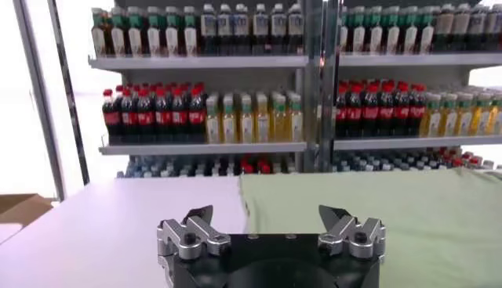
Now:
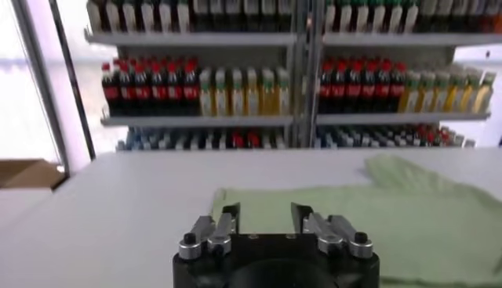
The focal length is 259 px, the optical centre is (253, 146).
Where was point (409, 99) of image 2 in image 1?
[430, 122]
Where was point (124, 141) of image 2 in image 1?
[123, 171]
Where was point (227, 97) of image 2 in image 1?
[235, 122]
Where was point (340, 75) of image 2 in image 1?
[355, 97]
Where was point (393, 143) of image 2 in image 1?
[416, 169]
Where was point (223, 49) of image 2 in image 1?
[230, 75]
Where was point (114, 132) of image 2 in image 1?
[113, 163]
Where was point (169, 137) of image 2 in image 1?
[173, 166]
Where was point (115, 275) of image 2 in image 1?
out of view
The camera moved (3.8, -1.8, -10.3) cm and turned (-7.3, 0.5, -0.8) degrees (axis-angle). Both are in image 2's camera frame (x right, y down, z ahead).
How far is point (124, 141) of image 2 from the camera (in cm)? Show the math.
In image 1: (123, 171)
Lens distortion: small
Without the rotation = (123, 171) rotated by (7.3, -0.5, 0.8) degrees = (121, 136)
Disparity in y = 136 - 141 = -5 px, too small to triangulate
Depth ~ 136.0 cm
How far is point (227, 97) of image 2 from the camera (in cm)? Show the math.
In image 1: (235, 122)
Lens distortion: small
Without the rotation = (235, 122) rotated by (7.3, -0.5, 0.8) degrees = (233, 88)
Disparity in y = 88 - 97 = -9 px, too small to triangulate
Depth ~ 120.4 cm
